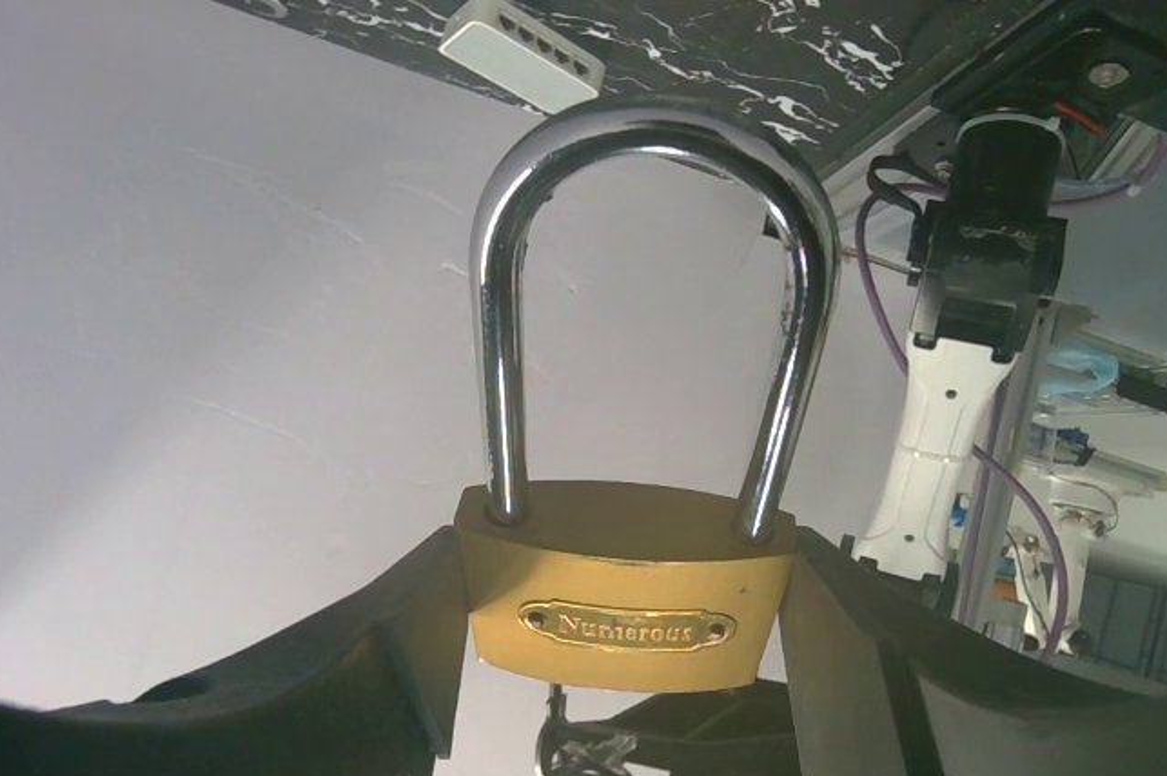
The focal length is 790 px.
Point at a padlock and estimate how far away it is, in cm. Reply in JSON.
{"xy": [627, 575], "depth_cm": 12.9}
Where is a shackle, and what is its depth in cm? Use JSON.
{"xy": [681, 131], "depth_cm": 10.3}
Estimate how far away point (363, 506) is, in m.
0.71
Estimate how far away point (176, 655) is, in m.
0.68
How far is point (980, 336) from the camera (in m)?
0.47
